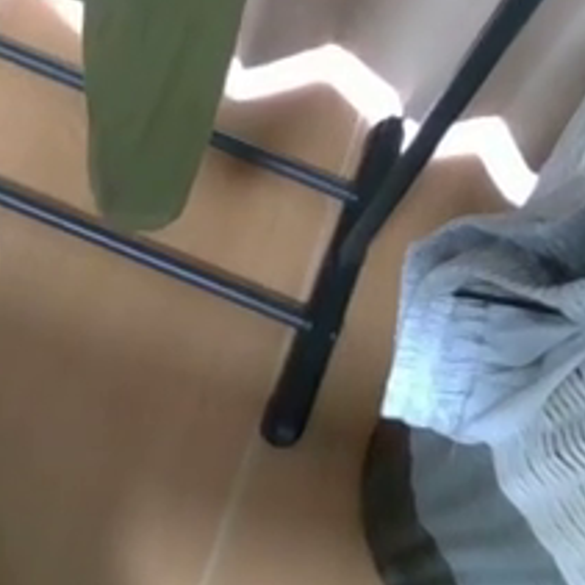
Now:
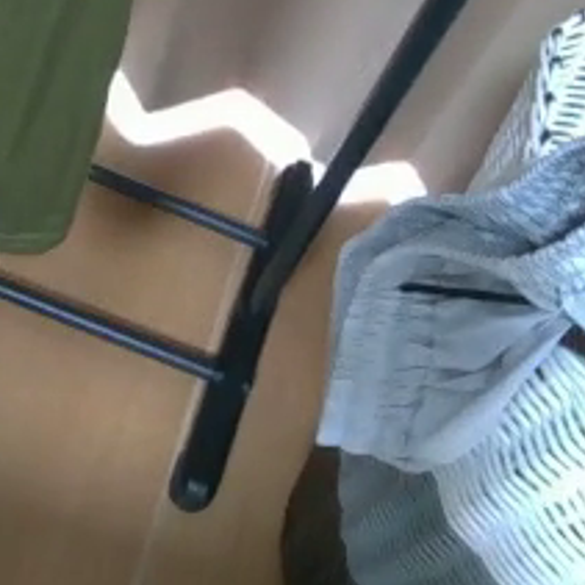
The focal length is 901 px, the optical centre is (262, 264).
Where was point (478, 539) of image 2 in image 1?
[525, 504]
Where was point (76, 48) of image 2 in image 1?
[172, 70]
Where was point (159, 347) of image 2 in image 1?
[254, 298]
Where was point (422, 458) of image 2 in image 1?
[474, 435]
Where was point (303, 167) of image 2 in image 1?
[395, 123]
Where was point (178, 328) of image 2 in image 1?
[272, 278]
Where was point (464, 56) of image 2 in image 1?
[554, 22]
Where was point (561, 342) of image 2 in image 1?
out of view
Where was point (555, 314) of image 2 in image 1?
out of view
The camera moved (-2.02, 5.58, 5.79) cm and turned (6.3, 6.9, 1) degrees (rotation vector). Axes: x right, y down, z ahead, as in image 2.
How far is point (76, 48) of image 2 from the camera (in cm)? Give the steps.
Same point in image 1: (172, 70)
Lens distortion: small
With the camera's turn undone = (172, 70) rotated by (-6.3, -6.9, -1) degrees = (60, 172)
Disparity in y = 172 - 48 = 124 px
Pixels from centre = 172 - 264 = -92 px
Depth = (focal length * move down - pixels from centre * move ahead) / disparity = (901 * 5.58 - (-92) * 5.79) / 124 = (5027.58 - (-532.68)) / 124 = 5560.26 / 124 = 44.8 cm
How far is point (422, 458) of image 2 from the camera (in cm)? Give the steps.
Same point in image 1: (474, 435)
Lens distortion: small
With the camera's turn undone = (474, 435) rotated by (-6.3, -6.9, -1) degrees = (370, 533)
Disparity in y = 533 - 458 = 75 px
Pixels from centre = 533 - 264 = 269 px
Depth = (focal length * move down - pixels from centre * move ahead) / disparity = (901 * 5.58 - 269 * 5.79) / 75 = (5027.58 - 1557.51) / 75 = 3470.07 / 75 = 46.3 cm
